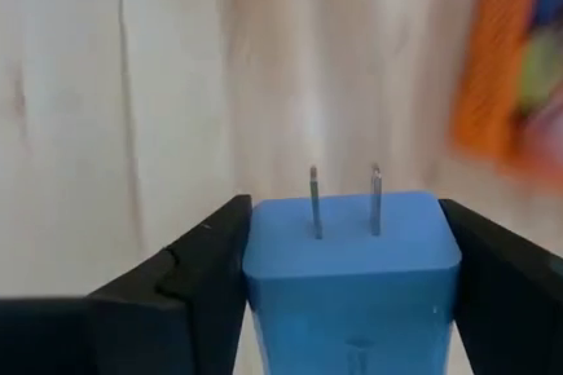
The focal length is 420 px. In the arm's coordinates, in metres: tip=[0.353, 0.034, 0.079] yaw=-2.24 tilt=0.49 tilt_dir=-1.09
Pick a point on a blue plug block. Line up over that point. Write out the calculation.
Blue plug block: at (352, 259)
Spot straight below the gripper: (345, 217)
Error right in the image ≈ -0.006 m
Error up in the image ≈ -0.006 m
Image right, in the arm's axes = (cos(yaw), sin(yaw)) = (cos(-2.24), sin(-2.24)) = (-0.620, -0.784)
Image up, in the arm's axes = (-sin(yaw), cos(yaw)) = (0.784, -0.620)
Move = error right × image right + error up × image up = -0.006 × (-0.620, -0.784) + (-0.006) × (0.784, -0.620) = (-0.001, 0.008) m
Goal = tip + move = (0.353, 0.034) + (-0.001, 0.008) = (0.352, 0.042) m
Distance to move = √((-0.001)² + 0.008²) = 0.008 m
Lined up before the move (within 0.02 m)? 0.008 < 0.02, so yes
